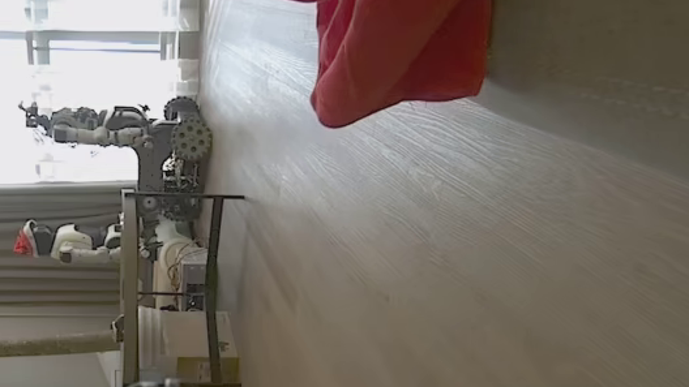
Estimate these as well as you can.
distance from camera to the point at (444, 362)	3.5 ft
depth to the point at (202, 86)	12.4 ft
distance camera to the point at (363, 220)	4.6 ft
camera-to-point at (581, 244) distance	2.6 ft
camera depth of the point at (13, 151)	12.6 ft
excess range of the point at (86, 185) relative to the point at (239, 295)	3.6 ft
